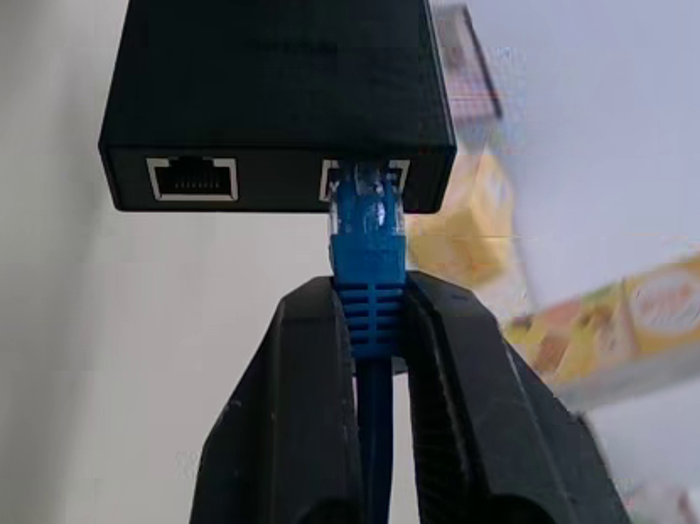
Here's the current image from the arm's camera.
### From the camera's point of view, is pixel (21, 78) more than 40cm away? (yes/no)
no

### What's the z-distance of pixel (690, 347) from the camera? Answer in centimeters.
Depth: 39.5cm.

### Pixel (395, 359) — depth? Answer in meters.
0.105m, roughly.

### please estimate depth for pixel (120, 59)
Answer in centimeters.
Estimated at 12.4cm.

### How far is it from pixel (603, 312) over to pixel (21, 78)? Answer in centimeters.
They're about 36.2cm apart.

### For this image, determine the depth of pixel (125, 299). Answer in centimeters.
22.8cm or so.

